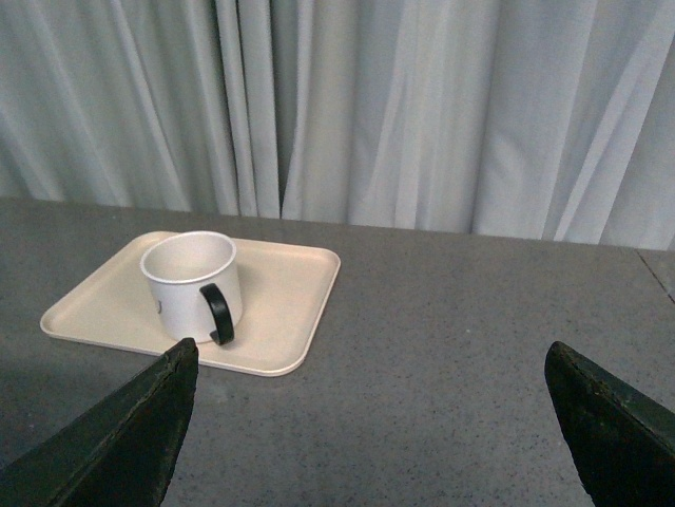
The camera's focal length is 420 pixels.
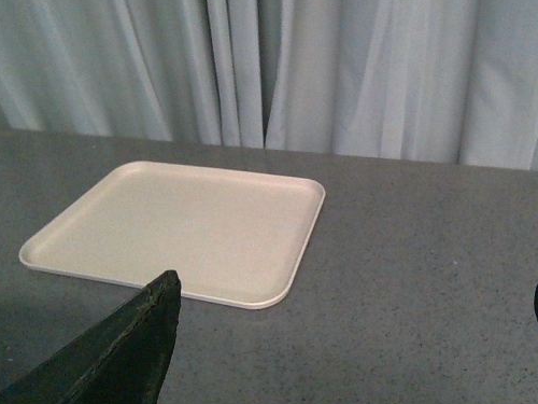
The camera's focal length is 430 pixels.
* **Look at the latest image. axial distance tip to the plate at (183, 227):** 0.344 m
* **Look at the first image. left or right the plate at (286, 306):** Left
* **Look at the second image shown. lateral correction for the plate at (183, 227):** 0.176 m to the left
